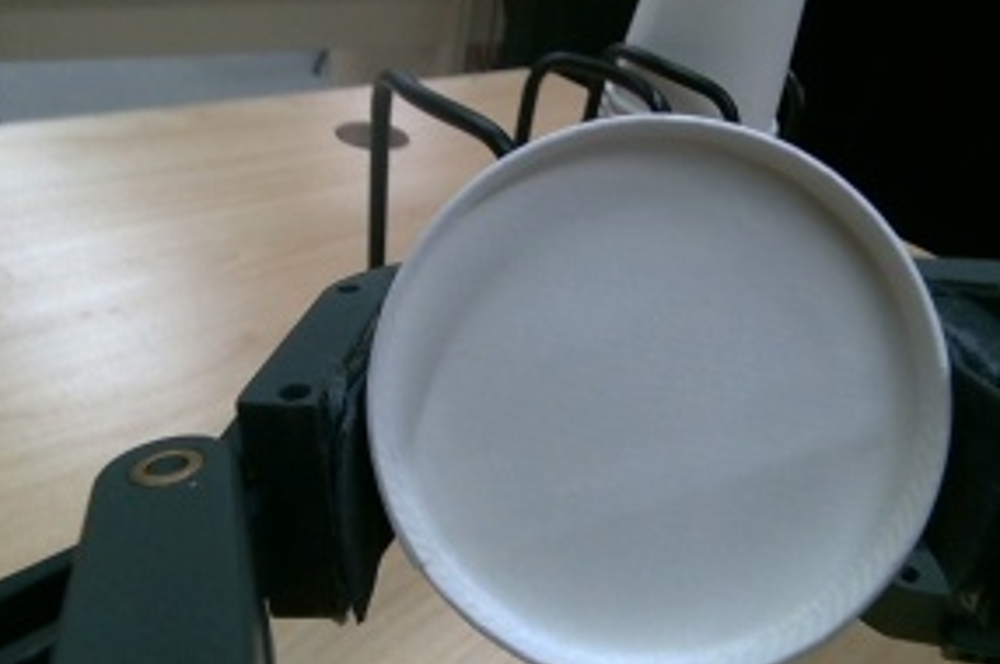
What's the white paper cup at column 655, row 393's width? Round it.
approx. 6 centimeters
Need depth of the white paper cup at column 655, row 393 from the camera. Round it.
approx. 8 centimeters
